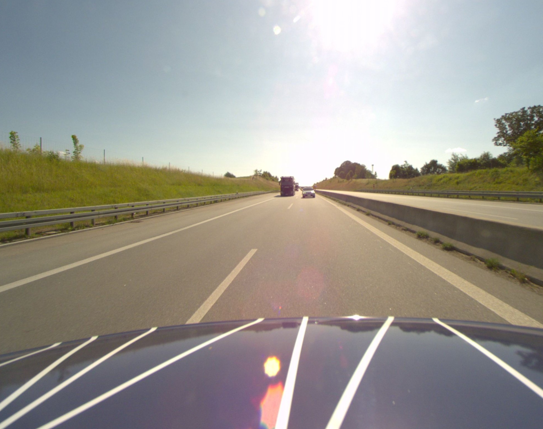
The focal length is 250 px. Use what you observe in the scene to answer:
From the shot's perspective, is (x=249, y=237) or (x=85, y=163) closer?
(x=249, y=237)

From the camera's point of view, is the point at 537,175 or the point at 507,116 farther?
the point at 507,116

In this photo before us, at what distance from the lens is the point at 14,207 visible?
12326 mm

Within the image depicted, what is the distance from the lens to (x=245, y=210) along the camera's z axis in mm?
19646

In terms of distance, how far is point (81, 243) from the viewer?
31.8 feet

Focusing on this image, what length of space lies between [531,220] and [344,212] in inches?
361

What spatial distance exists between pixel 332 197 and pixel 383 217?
21893 mm

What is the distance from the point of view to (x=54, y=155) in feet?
57.8

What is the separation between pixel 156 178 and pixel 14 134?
950 cm

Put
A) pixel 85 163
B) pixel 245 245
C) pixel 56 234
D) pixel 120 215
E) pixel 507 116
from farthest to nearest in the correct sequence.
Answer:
pixel 507 116 → pixel 85 163 → pixel 120 215 → pixel 56 234 → pixel 245 245

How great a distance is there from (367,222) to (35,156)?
64.5ft

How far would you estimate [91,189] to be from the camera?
17.3m

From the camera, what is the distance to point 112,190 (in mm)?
18815

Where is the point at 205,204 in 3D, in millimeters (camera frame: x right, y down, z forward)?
(-6295, -1109, 26282)

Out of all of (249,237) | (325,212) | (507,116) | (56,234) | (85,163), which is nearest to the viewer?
(249,237)

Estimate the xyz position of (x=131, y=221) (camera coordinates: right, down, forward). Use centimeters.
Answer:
(-735, 27, 1489)

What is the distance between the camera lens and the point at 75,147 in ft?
80.2

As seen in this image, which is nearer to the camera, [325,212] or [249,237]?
[249,237]

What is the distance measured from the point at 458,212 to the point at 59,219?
69.4 feet

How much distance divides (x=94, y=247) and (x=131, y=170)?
17744 millimetres

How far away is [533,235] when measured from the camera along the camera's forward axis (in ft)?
24.6

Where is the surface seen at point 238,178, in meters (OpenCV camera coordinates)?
(-7.87, -9.25, 65.35)

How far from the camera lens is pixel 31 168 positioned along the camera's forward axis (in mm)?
15675
